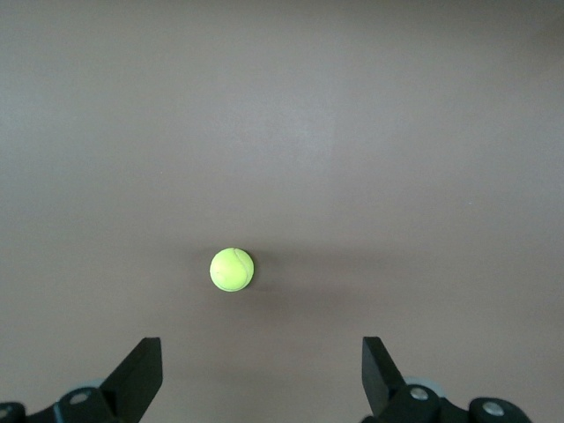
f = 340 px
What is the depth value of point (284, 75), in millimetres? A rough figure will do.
498

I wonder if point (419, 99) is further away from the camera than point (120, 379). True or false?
True

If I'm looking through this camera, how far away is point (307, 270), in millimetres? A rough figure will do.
546

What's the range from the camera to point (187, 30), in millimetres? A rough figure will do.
494

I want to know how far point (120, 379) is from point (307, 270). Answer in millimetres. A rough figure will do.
440

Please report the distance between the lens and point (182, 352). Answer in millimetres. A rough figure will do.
577

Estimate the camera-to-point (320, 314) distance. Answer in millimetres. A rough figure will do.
557

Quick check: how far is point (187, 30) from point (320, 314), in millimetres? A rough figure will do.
479

